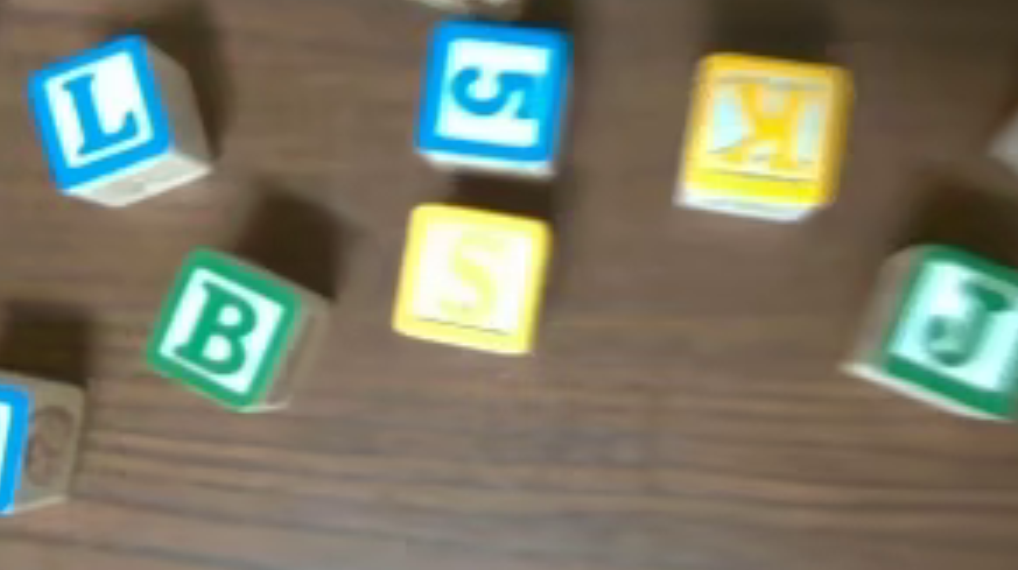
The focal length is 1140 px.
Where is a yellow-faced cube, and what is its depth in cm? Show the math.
Position in the image: (474, 267)
Opposite edges: (405, 268), (540, 290)
Apparent span = √((540 - 405)² + (290 - 268)²) = 137 px
Real span ≈ 3.1 cm
Distance from the camera = focal length · real span / apparent span = 1140 · 3.1 / 137 = 25.8 cm
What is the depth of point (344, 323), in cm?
29.0
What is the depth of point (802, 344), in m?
0.27
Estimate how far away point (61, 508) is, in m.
0.30
